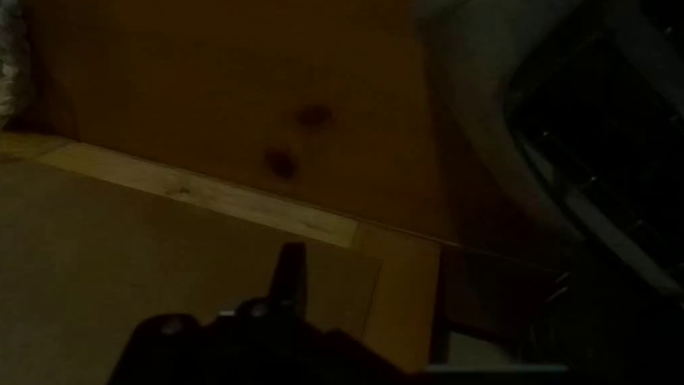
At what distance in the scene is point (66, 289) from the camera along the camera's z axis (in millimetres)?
320

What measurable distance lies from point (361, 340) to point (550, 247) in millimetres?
175

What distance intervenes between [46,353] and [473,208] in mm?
303

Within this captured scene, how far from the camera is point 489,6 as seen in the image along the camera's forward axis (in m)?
0.164

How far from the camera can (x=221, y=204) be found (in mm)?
408

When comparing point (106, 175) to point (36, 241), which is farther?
point (106, 175)

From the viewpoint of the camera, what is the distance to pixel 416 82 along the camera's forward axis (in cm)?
35.2

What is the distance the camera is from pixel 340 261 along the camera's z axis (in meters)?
0.377

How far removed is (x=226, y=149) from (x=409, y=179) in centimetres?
15.4

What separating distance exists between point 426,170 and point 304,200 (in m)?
0.107

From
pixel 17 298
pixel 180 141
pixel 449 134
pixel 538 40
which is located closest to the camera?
pixel 538 40

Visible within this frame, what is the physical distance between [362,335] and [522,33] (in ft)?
0.732

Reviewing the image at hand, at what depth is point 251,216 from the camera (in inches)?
15.81

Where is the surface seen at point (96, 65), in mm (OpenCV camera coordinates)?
(-200, -104, 405)

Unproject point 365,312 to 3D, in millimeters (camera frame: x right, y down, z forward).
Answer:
(16, 83, 339)

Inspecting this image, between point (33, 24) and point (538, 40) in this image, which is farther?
point (33, 24)

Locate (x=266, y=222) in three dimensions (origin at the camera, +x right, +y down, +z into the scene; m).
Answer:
(-0.061, 0.024, 0.399)

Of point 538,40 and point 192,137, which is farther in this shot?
point 192,137

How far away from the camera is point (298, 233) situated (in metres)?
0.394

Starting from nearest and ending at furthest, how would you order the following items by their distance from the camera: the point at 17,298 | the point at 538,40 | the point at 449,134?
the point at 538,40, the point at 17,298, the point at 449,134

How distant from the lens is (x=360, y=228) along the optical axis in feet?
1.347

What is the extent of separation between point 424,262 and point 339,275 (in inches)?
2.84

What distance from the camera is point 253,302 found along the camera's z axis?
0.117m
